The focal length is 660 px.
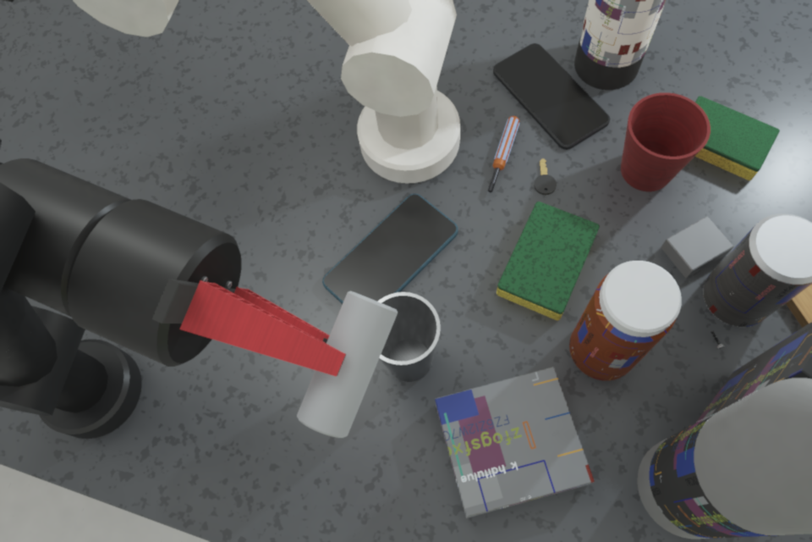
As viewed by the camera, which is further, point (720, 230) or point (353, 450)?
point (720, 230)

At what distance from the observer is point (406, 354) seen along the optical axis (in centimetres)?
66.0

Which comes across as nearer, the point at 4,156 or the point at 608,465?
the point at 608,465

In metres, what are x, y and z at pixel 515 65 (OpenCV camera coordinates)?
(0.131, -0.246, 0.786)

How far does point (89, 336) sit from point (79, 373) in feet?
0.380

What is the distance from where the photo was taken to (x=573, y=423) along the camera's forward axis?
59.9 cm

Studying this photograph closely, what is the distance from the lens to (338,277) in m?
0.694

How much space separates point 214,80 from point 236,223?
0.684 ft

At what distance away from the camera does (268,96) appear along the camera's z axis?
31.63 inches

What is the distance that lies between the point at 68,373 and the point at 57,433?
0.401 ft

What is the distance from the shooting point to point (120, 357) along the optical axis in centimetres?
64.7

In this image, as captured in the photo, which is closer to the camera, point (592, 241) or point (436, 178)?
point (592, 241)

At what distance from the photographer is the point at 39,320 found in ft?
1.528

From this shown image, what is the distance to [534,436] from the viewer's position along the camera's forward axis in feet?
1.955

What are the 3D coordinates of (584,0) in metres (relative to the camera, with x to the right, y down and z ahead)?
(0.225, -0.341, 0.829)

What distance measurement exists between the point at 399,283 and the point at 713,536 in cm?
35.9

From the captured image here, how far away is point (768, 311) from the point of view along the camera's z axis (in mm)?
605
